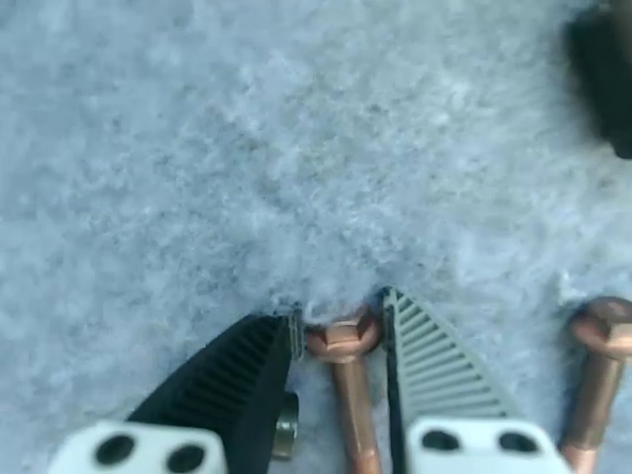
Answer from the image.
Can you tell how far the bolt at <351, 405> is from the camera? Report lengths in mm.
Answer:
121mm
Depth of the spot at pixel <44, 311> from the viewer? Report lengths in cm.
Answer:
11.0cm
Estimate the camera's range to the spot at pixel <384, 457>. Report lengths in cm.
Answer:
13.1cm
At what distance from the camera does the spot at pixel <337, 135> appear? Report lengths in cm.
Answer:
10.1cm
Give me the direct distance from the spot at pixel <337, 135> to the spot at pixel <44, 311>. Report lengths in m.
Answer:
0.083m
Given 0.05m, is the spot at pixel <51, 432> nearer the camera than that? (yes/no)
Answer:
no
